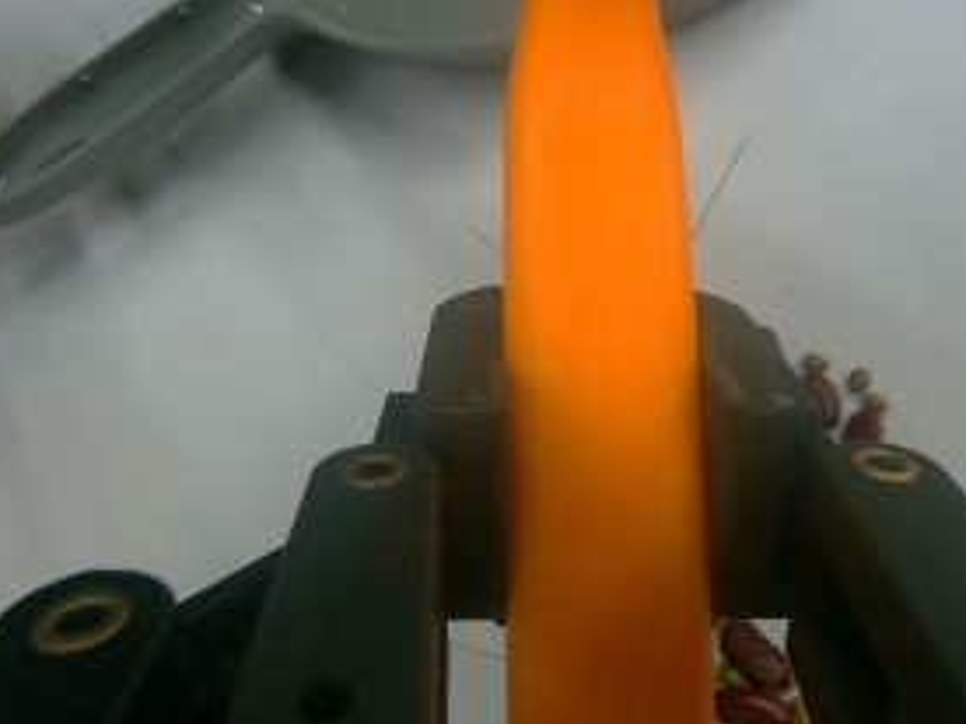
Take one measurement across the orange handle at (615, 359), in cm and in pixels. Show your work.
Actual size ≈ 1.7 cm
Endpoints: (509, 361), (694, 359)
Size in the image = sqrt((694 - 509)^2 + (361 - 359)^2) = 185 px
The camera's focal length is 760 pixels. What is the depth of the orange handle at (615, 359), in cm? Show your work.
Depth = focal length * actual size / size in the image = 760 * 1.7 / 185 = 7.0 cm
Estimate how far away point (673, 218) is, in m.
0.074
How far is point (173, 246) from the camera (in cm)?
23.3
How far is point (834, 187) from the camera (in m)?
0.197
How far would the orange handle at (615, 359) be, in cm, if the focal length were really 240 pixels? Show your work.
Depth = focal length * actual size / size in the image = 240 * 1.7 / 185 = 2.2 cm
